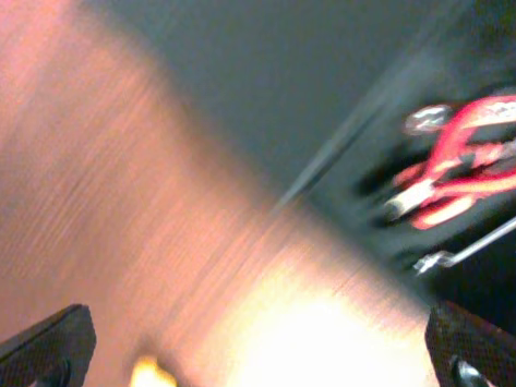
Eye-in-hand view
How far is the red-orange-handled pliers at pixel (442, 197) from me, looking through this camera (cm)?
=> 25.9
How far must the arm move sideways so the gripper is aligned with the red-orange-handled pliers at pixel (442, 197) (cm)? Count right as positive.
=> +13.2
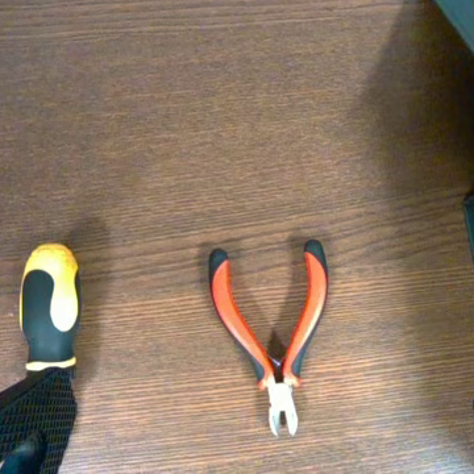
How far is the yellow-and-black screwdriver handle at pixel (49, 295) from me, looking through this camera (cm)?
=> 22.1
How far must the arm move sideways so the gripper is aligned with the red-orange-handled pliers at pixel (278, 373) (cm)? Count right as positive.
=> +0.1
